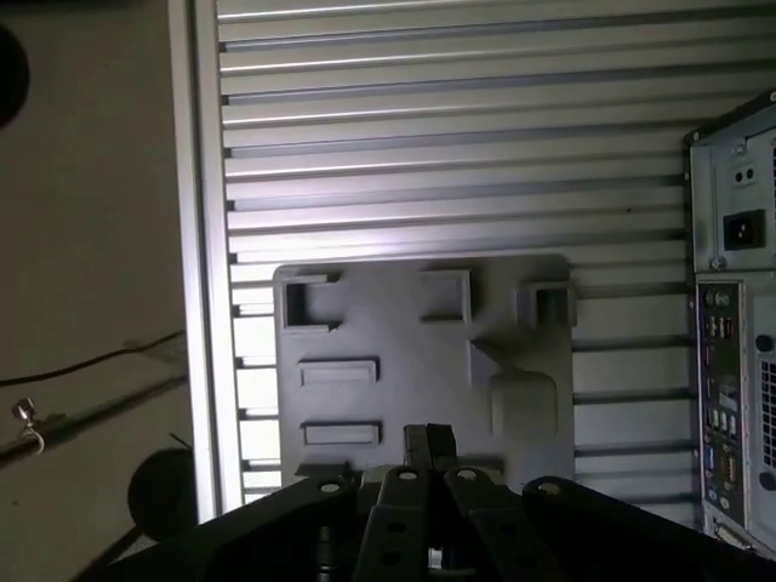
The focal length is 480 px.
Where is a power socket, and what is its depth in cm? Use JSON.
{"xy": [742, 228], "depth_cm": 30.8}
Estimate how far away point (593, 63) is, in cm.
34.7
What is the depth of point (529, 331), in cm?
34.9
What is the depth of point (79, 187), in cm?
117.4
